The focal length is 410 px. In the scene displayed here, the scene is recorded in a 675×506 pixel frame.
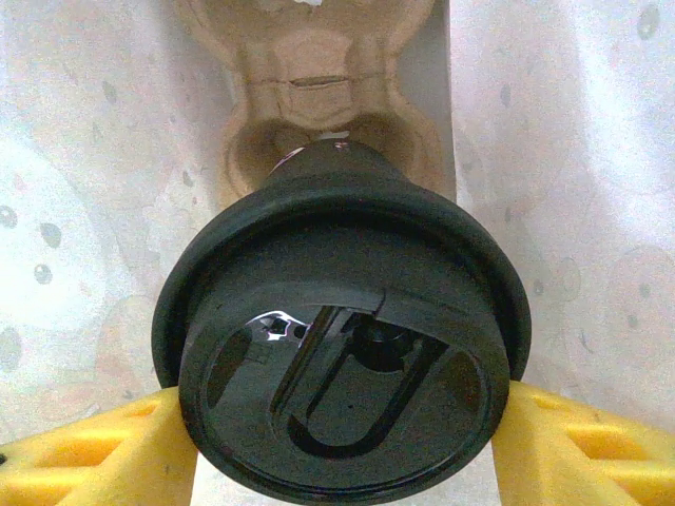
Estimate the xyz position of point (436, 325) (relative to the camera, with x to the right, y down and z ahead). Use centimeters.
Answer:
(1.8, 1.3, 7.4)

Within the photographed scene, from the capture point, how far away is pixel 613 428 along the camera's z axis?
0.233 feet

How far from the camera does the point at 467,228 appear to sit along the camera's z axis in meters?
0.087

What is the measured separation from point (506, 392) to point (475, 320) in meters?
0.020

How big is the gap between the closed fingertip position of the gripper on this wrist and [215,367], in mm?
31

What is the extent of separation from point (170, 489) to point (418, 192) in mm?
76

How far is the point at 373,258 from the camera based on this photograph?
3.10 inches

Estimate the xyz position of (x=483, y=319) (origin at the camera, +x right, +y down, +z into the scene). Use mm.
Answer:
(28, 13, 80)

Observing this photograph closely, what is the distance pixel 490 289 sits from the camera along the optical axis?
0.312ft

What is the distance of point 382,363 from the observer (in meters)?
0.081

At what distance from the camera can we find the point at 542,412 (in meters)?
0.076

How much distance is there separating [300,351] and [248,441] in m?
0.027

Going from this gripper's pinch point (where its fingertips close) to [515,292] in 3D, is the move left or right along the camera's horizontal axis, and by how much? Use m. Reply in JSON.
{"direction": "right", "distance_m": 0.039}

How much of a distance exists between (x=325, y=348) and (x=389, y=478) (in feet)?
0.130

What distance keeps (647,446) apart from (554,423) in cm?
1.3

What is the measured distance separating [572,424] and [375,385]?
3.5cm

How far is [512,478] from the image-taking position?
0.081 m

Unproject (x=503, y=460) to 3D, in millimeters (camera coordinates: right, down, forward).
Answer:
(35, 43, 86)

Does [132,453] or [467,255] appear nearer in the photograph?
[132,453]

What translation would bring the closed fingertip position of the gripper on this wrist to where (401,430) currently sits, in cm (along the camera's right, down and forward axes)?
(1.2, 0.3, -0.5)

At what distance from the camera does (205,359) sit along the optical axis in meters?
0.079

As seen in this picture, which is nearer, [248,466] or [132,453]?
[132,453]

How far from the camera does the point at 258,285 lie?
75 millimetres
